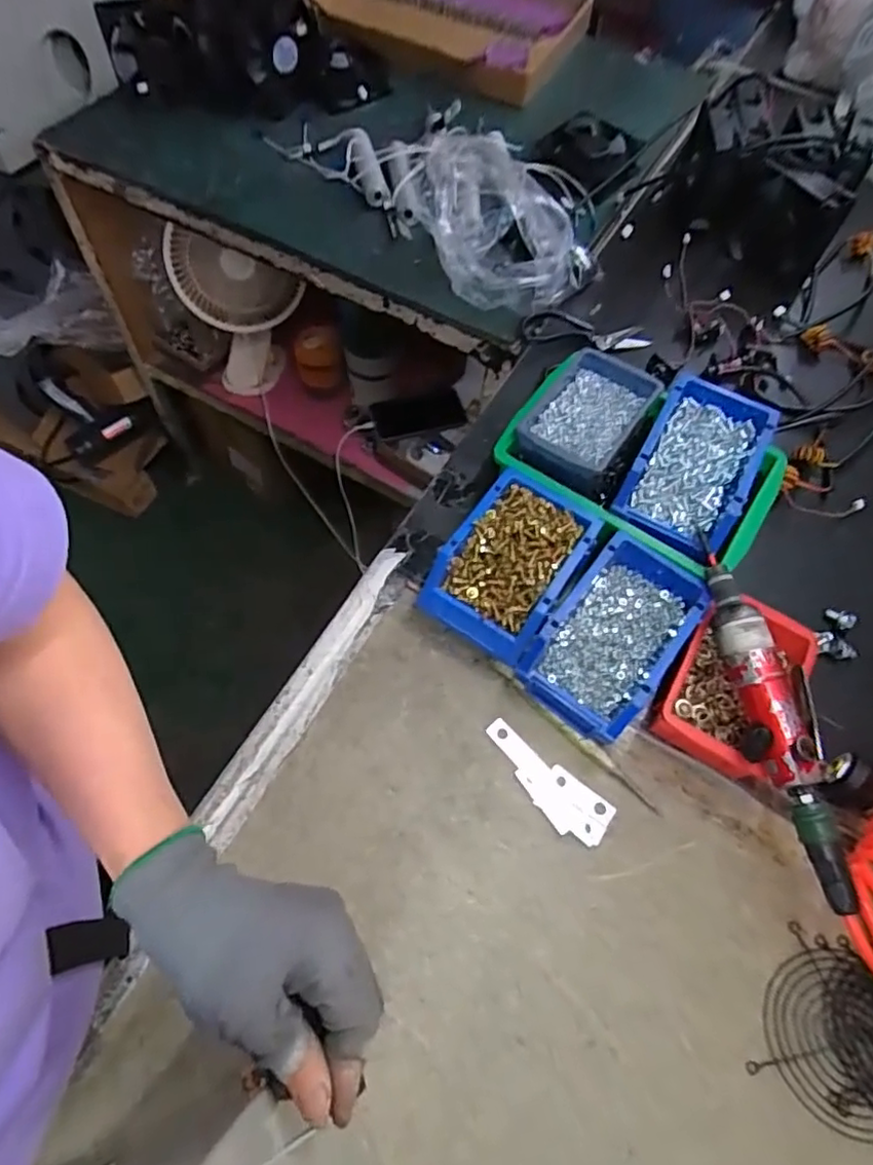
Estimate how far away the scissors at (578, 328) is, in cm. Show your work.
Edges: (522, 325), (652, 342)
Actual size across the view ≈ 16.0 cm
Size in pixels = √((652 - 522)² + (342 - 325)²) = 131 px
Focal length ≈ 640 px
Depth = focal length × actual size / size in pixels = 640 × 16.0 / 131 = 78.2 cm
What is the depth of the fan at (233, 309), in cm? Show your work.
Edges: (161, 237), (303, 295)
Actual size across the view ≈ 27.1 cm
Size in pixels = √((303 - 161)² + (295 - 237)²) = 153 px
Depth = focal length × actual size / size in pixels = 640 × 27.1 / 153 = 113.4 cm
